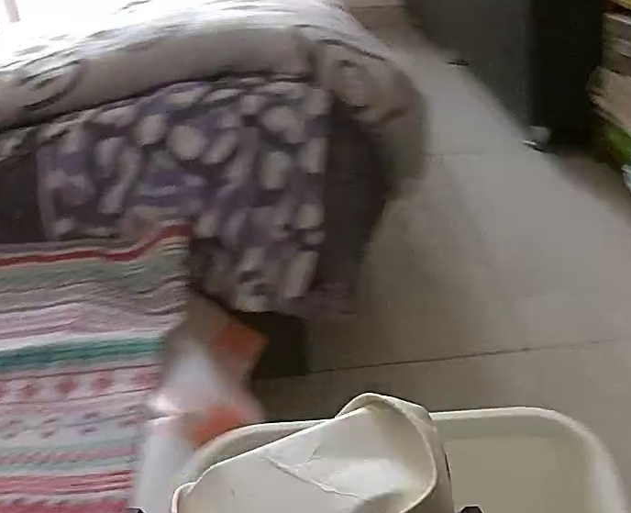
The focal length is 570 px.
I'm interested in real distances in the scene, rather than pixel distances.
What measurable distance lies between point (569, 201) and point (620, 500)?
836mm

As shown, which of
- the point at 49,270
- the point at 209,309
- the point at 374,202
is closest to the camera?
the point at 49,270

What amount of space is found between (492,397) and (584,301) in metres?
0.237

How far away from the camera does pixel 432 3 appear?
1.746 metres

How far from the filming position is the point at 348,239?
553mm

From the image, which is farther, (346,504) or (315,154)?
(315,154)

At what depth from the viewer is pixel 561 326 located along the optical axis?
0.707m

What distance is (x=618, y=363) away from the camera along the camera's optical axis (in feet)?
2.095

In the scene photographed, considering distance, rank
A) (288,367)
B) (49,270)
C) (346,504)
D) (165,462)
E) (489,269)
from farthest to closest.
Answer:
1. (489,269)
2. (288,367)
3. (49,270)
4. (165,462)
5. (346,504)

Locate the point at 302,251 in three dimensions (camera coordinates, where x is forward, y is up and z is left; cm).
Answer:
(51.0, 0.4, 1.2)

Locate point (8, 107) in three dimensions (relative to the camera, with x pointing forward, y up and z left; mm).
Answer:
(557, 184, 337)

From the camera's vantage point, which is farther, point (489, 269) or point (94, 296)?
point (489, 269)

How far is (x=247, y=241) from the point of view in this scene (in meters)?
0.479

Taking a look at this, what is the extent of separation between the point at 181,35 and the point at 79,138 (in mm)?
147

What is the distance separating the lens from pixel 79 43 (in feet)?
2.001

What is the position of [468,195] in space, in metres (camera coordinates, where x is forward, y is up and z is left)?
(1.011, 0.119, -0.276)

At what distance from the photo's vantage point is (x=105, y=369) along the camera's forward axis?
34.4cm

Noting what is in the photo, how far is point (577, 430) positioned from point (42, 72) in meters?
0.610

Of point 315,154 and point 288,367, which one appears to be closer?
point 315,154

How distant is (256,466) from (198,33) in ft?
1.737

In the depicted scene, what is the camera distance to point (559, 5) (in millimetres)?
933

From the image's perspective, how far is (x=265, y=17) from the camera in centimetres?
56.6

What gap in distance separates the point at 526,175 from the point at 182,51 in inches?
29.46
